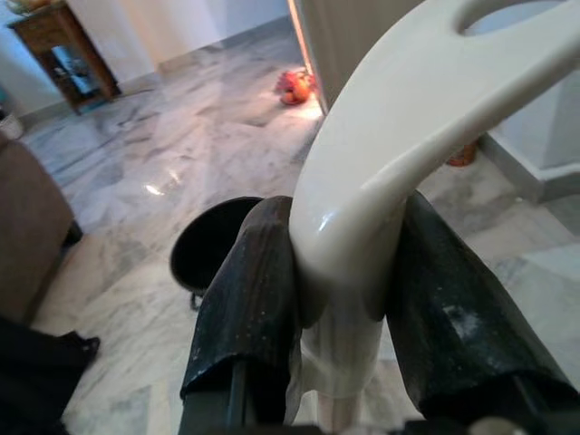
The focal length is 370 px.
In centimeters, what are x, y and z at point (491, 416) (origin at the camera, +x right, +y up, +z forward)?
(4.3, -4.4, 7.9)

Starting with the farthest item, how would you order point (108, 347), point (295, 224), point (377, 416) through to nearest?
point (108, 347) → point (377, 416) → point (295, 224)

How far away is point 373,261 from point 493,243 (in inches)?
39.83

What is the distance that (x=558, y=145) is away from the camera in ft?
2.862

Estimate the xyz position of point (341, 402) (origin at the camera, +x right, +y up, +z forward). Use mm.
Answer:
(16, -58, 112)

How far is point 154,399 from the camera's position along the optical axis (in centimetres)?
91.5

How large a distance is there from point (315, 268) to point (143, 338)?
1.141 m

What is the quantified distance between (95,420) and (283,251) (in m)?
1.115

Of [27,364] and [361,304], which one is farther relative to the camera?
[27,364]

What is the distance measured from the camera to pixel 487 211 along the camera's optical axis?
3.311 feet

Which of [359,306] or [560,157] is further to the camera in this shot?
[560,157]

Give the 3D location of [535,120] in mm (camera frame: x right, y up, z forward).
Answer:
(592, 221, 887)

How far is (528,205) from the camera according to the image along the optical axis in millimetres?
983

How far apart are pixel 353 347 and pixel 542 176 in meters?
1.048

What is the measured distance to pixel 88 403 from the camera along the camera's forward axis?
3.183 ft

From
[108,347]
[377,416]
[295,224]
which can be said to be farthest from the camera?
[108,347]

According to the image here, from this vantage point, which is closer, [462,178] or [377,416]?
[377,416]

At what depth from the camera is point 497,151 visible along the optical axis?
1086mm

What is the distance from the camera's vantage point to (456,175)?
1143mm

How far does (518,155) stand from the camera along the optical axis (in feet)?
3.238

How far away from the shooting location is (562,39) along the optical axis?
0.076 meters

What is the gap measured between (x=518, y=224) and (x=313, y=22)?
2.580 feet

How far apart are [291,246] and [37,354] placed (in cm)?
115.8
